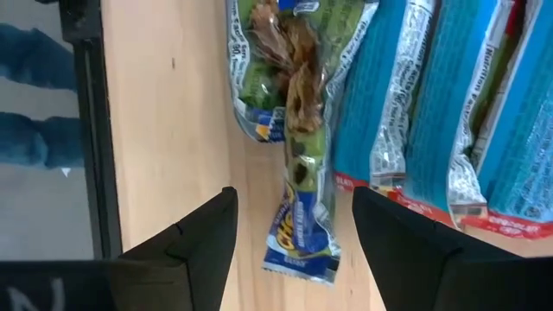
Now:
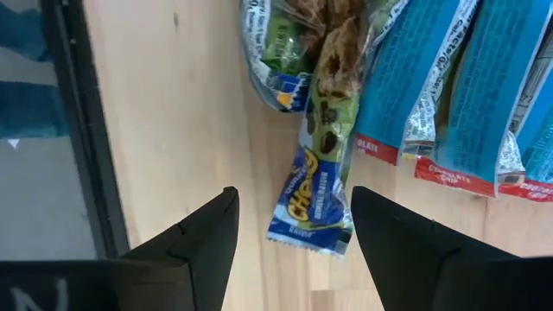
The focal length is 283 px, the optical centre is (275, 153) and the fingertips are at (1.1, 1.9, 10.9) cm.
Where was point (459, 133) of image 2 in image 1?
[414, 163]
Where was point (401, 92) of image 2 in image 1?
[363, 128]
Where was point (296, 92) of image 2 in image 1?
[272, 124]
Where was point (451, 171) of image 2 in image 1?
[414, 201]
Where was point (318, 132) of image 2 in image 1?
[291, 165]
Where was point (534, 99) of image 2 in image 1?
[492, 132]
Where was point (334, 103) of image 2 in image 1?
[300, 137]
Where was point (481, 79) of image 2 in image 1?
[429, 111]
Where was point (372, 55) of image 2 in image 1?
[339, 100]
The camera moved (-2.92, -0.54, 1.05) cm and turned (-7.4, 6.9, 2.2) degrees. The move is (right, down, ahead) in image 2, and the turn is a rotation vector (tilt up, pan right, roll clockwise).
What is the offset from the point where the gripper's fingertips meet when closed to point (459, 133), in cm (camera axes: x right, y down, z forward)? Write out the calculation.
Match in image 1: (414, 163)
Lens distortion: small
Corrected for the turn = (414, 163) rotated by (7.4, -6.9, -2.2) degrees = (374, 122)
Disparity in x = 374 − 459 = -85 px
Pixels from centre = 374 − 275 = 99 px
Depth = (focal length × move right − pixels from centre × move ahead) / disparity = (283 × (-2.92) − 99 × 1.05) / (-85) = (-826.36 − 103.95) / (-85) = -930.31 / (-85) = 10.9 cm
Right of the camera = (x − centre x) × depth / focal length = (459 − 275) × 10.9 / 283 = 7.1 cm
Down from the camera = (y − centre y) × depth / focal length = (133 − 153) × 10.9 / 283 = -0.8 cm
From the fingertips = (right, down, depth) − fingertips = (7.1, -0.8, 10.9) − (1.1, 1.9, 10.9) = (6.0, -2.7, 0.0) cm
Between the fingers? no
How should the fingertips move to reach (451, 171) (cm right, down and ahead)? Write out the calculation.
Match in image 1: (414, 201)
Lens distortion: small
Corrected for the turn = (414, 201) rotated by (7.4, -6.9, -2.2) degrees = (373, 158)
Disparity in x = 373 − 451 = -78 px
Pixels from centre = 373 − 275 = 98 px
Depth = (focal length × move right − pixels from centre × move ahead) / disparity = (283 × (-2.92) − 98 × 1.05) / (-78) = (-826.36 − 102.9) / (-78) = -929.26 / (-78) = 11.9 cm
Right of the camera = (x − centre x) × depth / focal length = (451 − 275) × 11.9 / 283 = 7.4 cm
Down from the camera = (y − centre y) × depth / focal length = (171 − 153) × 11.9 / 283 = 0.8 cm
From the fingertips = (right, down, depth) − fingertips = (7.4, 0.8, 11.9) − (1.1, 1.9, 10.9) = (6.3, -1.1, 1.0) cm
Between the fingers? no
